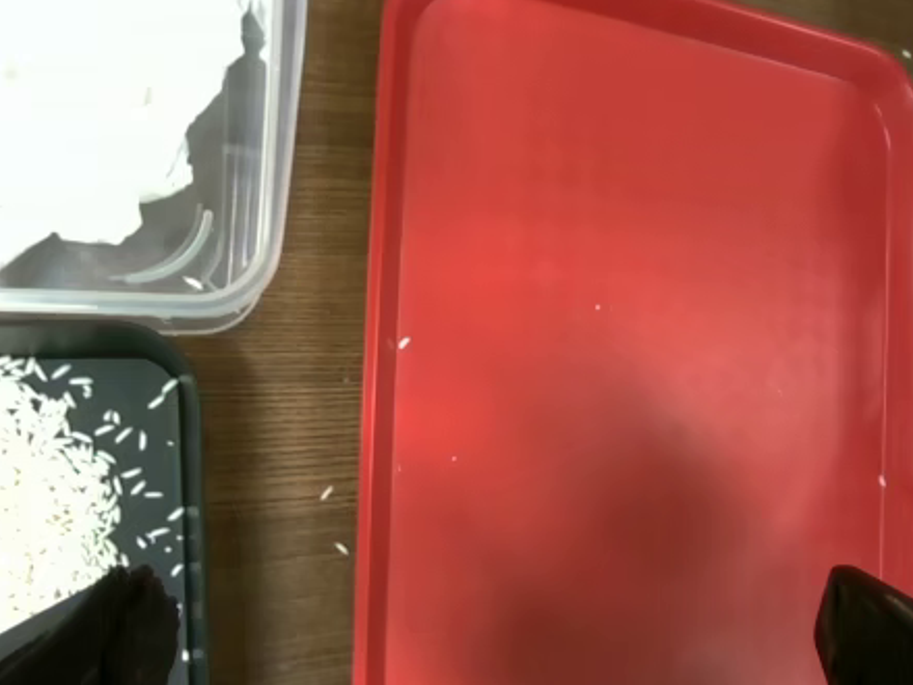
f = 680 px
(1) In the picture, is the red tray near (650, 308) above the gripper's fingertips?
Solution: yes
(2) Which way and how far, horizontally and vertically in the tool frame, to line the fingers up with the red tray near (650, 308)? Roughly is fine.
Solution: right 72 mm, down 43 mm
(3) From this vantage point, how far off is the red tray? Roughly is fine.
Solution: 314 mm
